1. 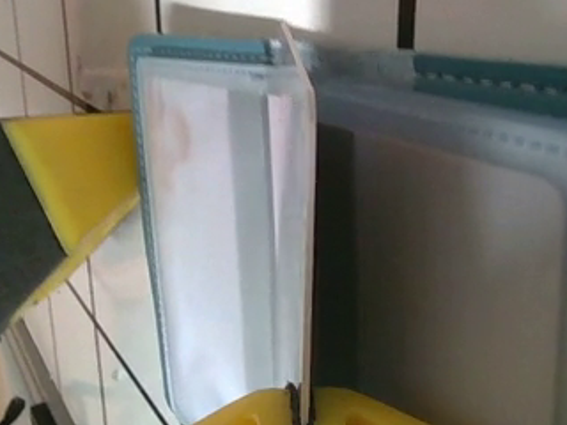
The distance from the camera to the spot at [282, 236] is 12.0 centimeters.
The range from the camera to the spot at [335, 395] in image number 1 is 8.8 centimeters.
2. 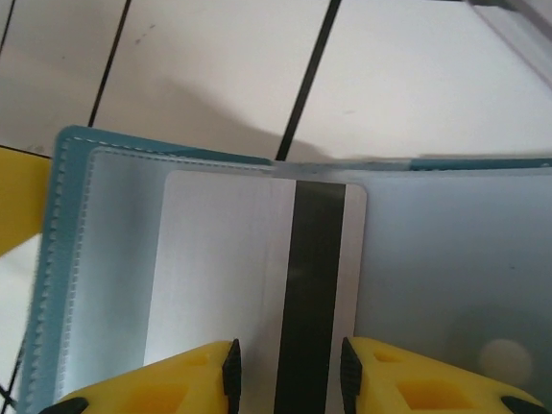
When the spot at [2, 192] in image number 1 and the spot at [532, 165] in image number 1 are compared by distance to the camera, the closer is the spot at [532, 165] in image number 1.
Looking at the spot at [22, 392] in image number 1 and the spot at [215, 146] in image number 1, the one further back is the spot at [22, 392] in image number 1.
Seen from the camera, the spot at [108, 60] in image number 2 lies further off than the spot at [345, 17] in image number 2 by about 5.4 centimeters.
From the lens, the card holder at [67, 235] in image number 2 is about 10.2 centimeters away.
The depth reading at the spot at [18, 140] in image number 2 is 19.9 centimeters.
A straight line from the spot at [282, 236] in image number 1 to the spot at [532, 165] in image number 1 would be 5.6 centimeters long.
